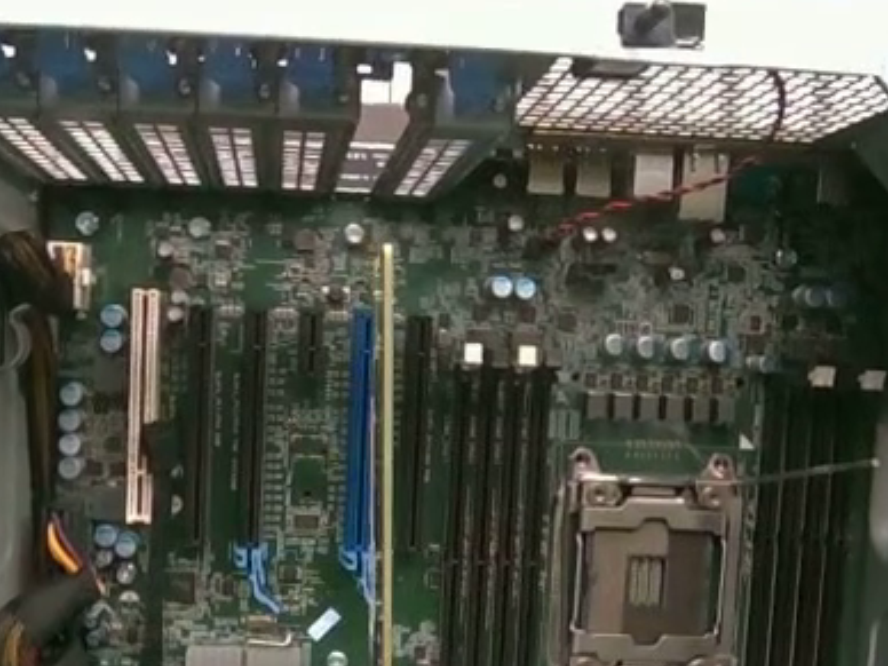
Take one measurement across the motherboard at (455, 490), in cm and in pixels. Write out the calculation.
Physical size ≈ 31.7 cm
Opposite edges: (58, 488), (861, 494)
Size in the image = √((861 − 58)² + (494 − 488)²) = 803 px
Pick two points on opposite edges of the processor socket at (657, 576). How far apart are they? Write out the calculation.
Physical size ≈ 7.6 cm
Opposite edges: (552, 575), (737, 578)
Size in the image = √((737 − 552)² + (578 − 575)²) = 185 px
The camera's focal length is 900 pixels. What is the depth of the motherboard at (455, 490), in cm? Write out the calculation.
Distance from the camera = focal length × physical size ÷ size in the image = 900 × 31.7 ÷ 803 = 35.5 cm
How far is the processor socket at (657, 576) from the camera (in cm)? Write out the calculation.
Distance from the camera = focal length × physical size ÷ size in the image = 900 × 7.6 ÷ 185 = 37.0 cm
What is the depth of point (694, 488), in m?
0.353
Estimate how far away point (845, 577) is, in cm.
36.1
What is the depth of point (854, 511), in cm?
36.1
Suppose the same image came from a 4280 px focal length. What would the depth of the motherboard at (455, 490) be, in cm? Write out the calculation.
Distance from the camera = focal length × physical size ÷ size in the image = 4280 × 31.7 ÷ 803 = 169.0 cm
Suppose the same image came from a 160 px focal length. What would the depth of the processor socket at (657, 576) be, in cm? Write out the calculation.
Distance from the camera = focal length × physical size ÷ size in the image = 160 × 7.6 ÷ 185 = 6.6 cm
